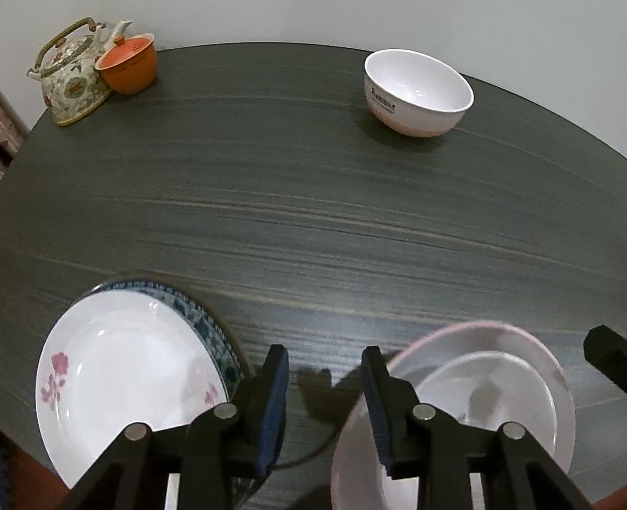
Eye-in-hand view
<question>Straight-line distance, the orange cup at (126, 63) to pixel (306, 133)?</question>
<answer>25.4 cm</answer>
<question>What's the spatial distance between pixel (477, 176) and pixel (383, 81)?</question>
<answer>14.2 cm</answer>
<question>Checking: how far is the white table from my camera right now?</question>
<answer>not visible</answer>
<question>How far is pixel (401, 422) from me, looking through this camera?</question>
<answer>7.3 cm</answer>
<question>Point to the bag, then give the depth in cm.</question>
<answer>not in the image</answer>
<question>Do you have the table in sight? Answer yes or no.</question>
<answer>yes</answer>
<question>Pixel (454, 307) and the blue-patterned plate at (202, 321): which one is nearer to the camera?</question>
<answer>the blue-patterned plate at (202, 321)</answer>
